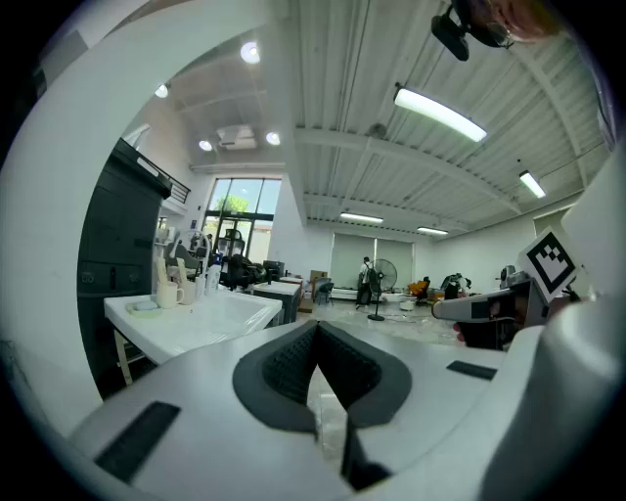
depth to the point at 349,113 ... 1.39 m
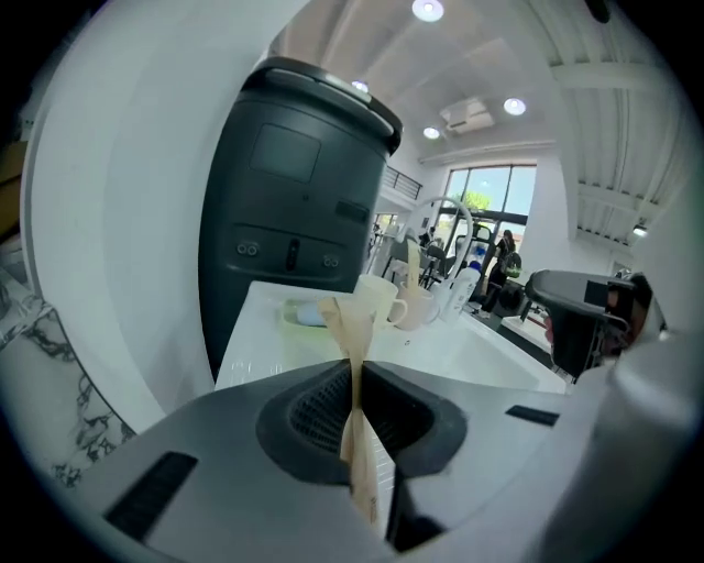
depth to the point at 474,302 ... 1.67 m
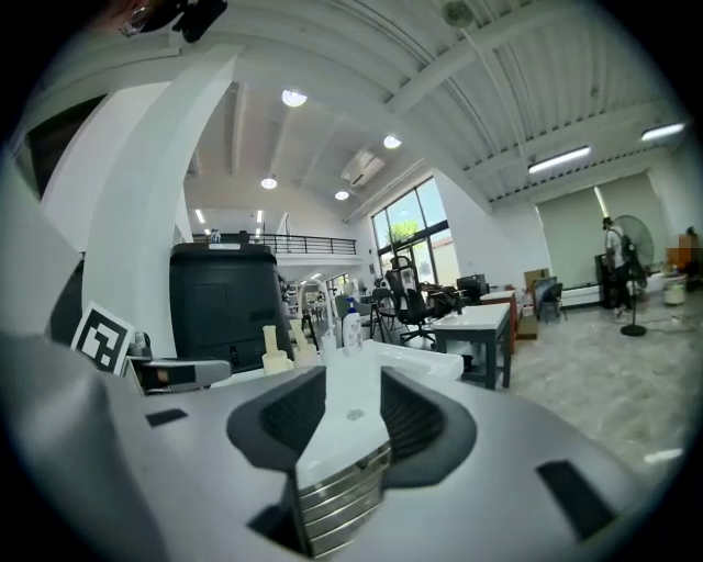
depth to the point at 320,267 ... 6.18 m
